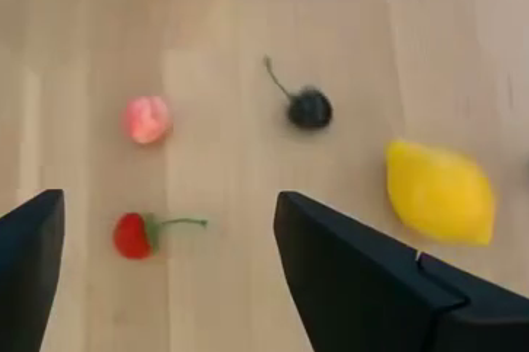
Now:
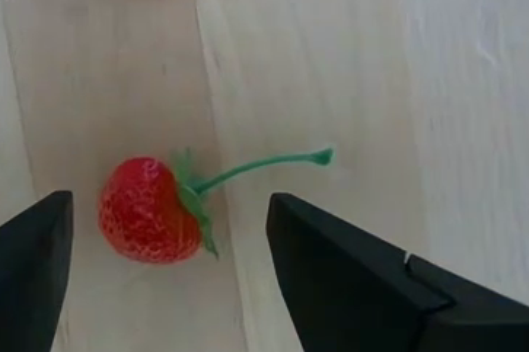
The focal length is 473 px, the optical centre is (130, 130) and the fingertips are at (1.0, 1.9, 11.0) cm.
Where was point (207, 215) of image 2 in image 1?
[159, 240]
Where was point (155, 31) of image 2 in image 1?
[147, 166]
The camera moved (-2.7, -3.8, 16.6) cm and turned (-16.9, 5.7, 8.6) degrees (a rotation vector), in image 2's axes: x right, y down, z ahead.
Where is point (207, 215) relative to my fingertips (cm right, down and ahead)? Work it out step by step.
Match in image 1: (159, 240)
Lens distortion: small
With the camera's turn undone = (159, 240) rotated by (16.9, -5.7, -8.6) degrees = (117, 97)
Disparity in y = 97 - 215 = -118 px
Pixels from centre = 97 - 130 = -33 px
Depth = (focal length * move down - pixels from centre * move ahead) / disparity = (473 * (-3.8) - (-33) * 16.6) / (-118) = (-1797.4 - (-547.8)) / (-118) = -1249.6 / (-118) = 10.6 cm
Right of the camera = (x - centre x) * depth / focal length = (207 - 130) * 10.6 / 473 = 1.7 cm
Down from the camera = (y - centre y) * depth / focal length = (215 - 130) * 10.6 / 473 = 1.9 cm
Offset = (right, down, depth) - fingertips = (1.7, 1.9, 10.6) - (1.0, 1.9, 11.0) = (0.7, 0.0, -0.4) cm
Between the fingers? yes
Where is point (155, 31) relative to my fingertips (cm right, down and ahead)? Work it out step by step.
Match in image 1: (147, 166)
Lens distortion: small
With the camera's turn undone = (147, 166) rotated by (16.9, -5.7, -8.6) degrees = (94, 26)
Disparity in x = 94 - 155 = -61 px
Pixels from centre = 94 - 130 = -36 px
Depth = (focal length * move right - pixels from centre * move ahead) / disparity = (473 * (-2.7) - (-36) * 16.6) / (-61) = (-1277.1 - (-597.6)) / (-61) = -679.5 / (-61) = 11.1 cm
Right of the camera = (x - centre x) * depth / focal length = (155 - 130) * 11.1 / 473 = 0.6 cm
Down from the camera = (y - centre y) * depth / focal length = (31 - 130) * 11.1 / 473 = -2.3 cm
Offset = (right, down, depth) - fingertips = (0.6, -2.3, 11.1) - (1.0, 1.9, 11.0) = (-0.4, -4.2, 0.1) cm
Between the fingers? no
